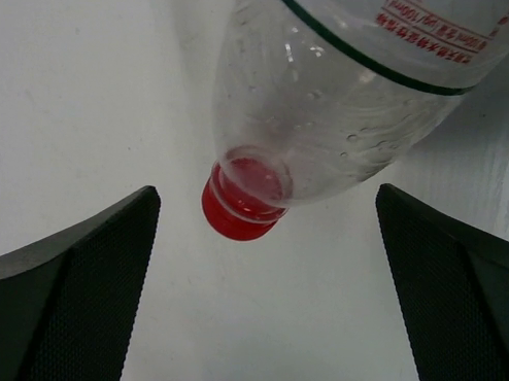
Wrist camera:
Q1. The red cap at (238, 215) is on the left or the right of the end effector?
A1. Left.

